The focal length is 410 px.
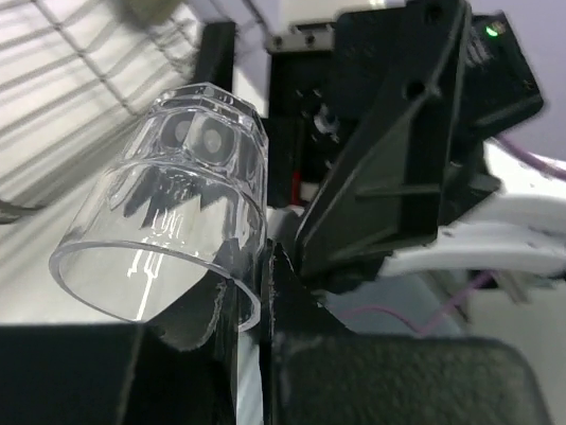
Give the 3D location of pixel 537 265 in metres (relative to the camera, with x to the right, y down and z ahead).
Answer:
(0.259, 0.054, 0.422)

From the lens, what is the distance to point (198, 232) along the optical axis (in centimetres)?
10.6

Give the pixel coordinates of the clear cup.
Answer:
(183,211)

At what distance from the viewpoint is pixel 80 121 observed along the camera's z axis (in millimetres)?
388

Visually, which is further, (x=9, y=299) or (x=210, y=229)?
(x=9, y=299)

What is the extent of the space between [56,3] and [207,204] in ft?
1.398

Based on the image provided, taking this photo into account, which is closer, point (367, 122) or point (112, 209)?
point (112, 209)

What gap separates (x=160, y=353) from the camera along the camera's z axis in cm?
3.8

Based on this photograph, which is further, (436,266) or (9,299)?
(436,266)

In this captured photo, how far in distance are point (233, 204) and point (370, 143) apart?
5.9 centimetres

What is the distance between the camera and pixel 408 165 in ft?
0.573

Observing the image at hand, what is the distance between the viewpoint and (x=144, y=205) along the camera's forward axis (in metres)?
0.109

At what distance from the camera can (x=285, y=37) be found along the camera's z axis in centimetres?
21.8

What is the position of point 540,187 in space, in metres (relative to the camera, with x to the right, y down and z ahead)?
(0.209, -0.021, 0.337)

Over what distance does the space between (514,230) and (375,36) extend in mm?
314

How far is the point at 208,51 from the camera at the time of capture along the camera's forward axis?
0.218m

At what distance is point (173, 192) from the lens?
0.111m
